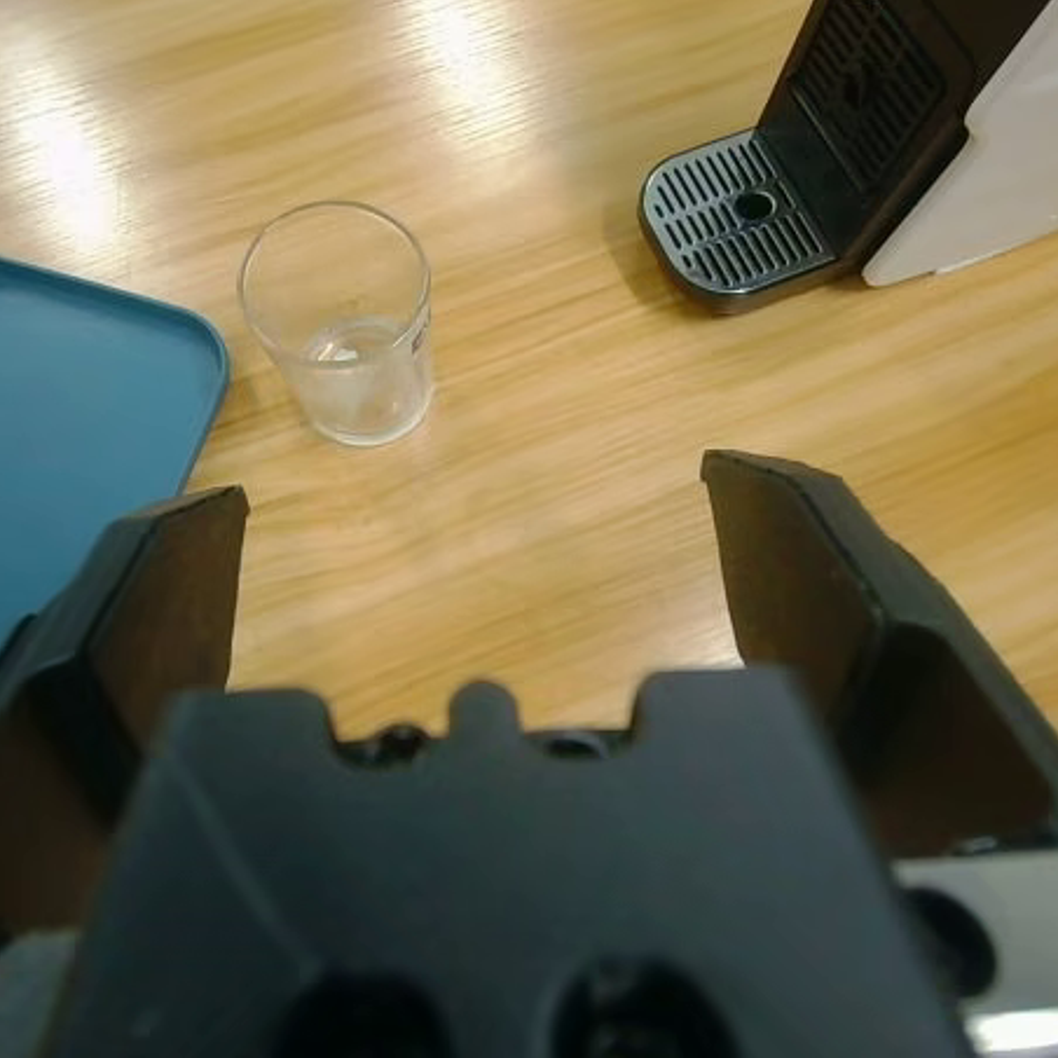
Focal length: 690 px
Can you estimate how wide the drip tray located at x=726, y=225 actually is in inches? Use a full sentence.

The true width of the drip tray located at x=726, y=225 is 3 inches.

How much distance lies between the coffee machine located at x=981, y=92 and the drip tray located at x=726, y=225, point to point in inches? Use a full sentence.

From the coffee machine located at x=981, y=92 to the drip tray located at x=726, y=225 it is 4 inches.

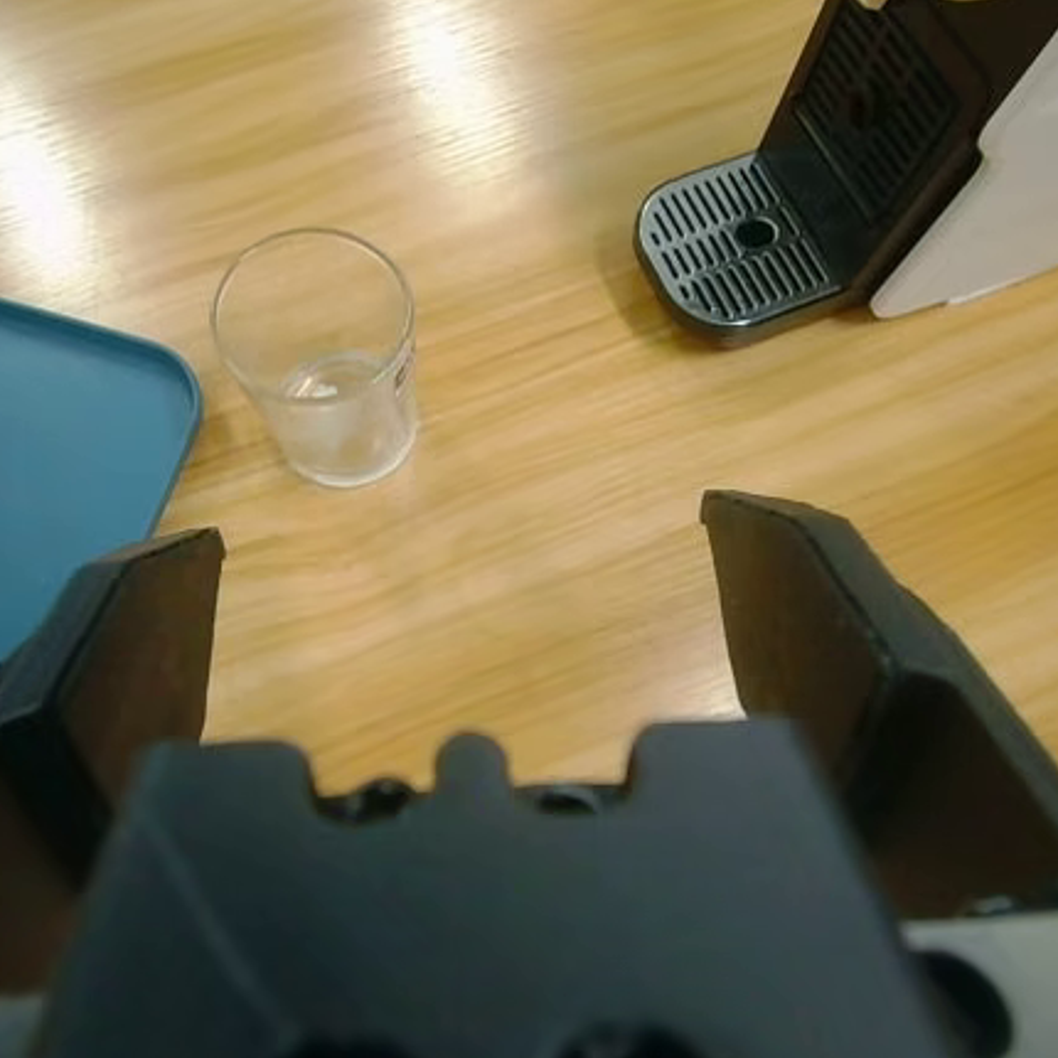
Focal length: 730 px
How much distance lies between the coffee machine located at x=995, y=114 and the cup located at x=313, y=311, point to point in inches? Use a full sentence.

From the coffee machine located at x=995, y=114 to the cup located at x=313, y=311 it is 10 inches.

